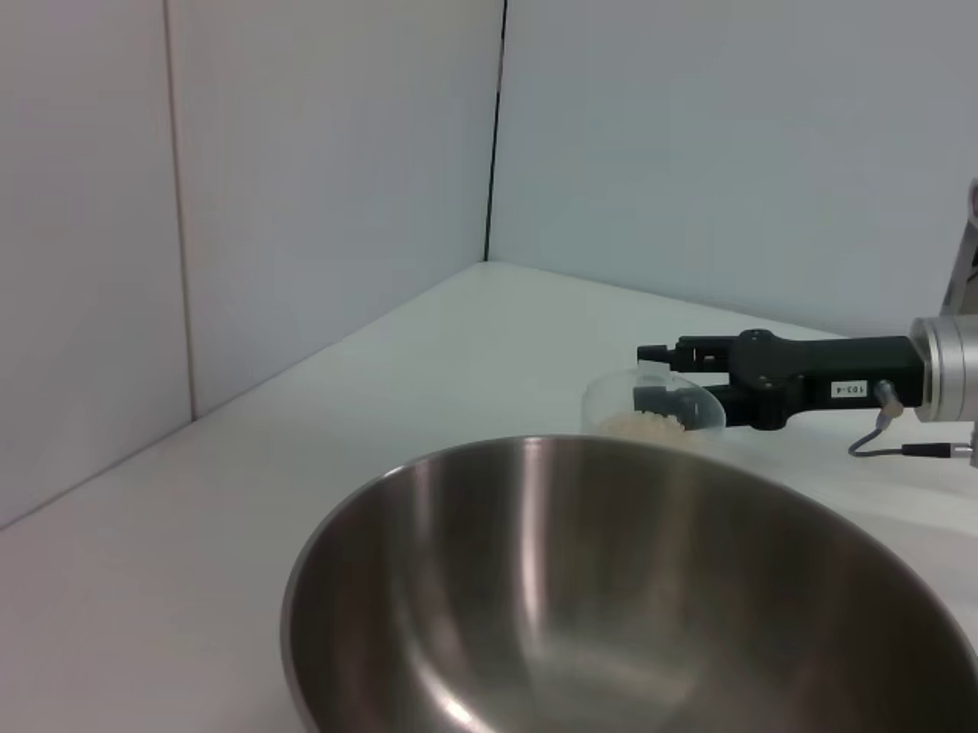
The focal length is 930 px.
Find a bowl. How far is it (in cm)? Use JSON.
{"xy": [578, 584], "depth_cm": 40.2}
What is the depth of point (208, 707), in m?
0.372
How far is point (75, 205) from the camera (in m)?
0.455
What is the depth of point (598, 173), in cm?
82.9
